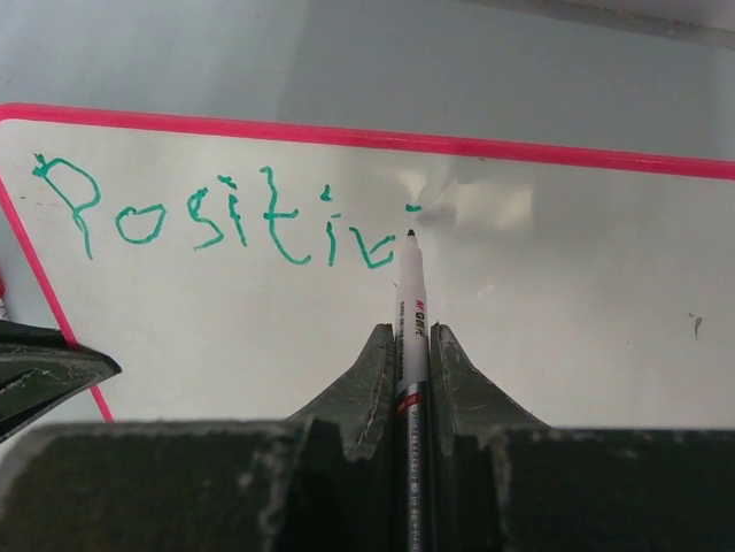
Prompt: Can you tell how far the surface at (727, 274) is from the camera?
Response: 0.182 meters

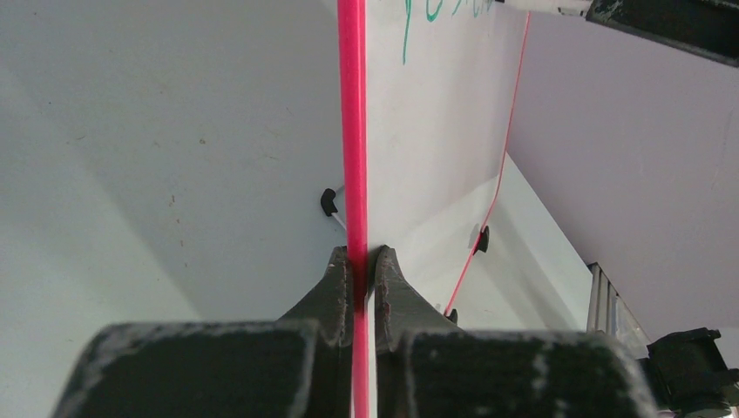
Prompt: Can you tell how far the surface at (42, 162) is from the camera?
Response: 0.203 meters

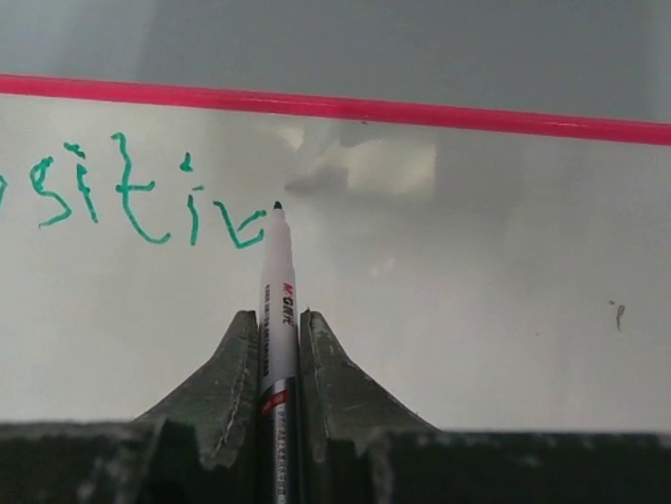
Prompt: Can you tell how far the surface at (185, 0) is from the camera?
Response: 0.465 meters

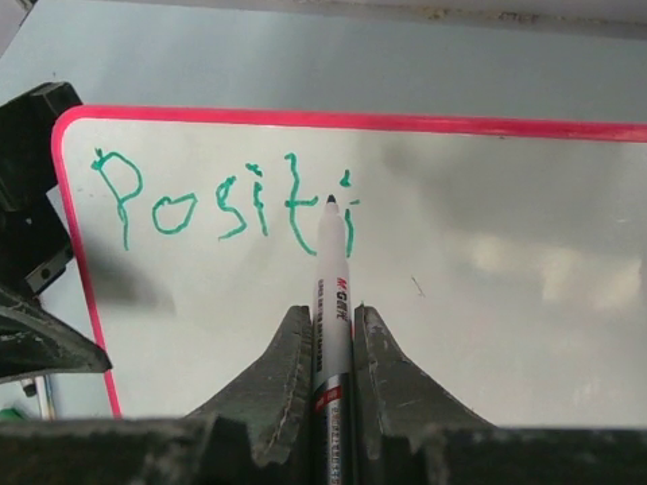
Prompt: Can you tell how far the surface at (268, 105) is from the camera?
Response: 0.560 meters

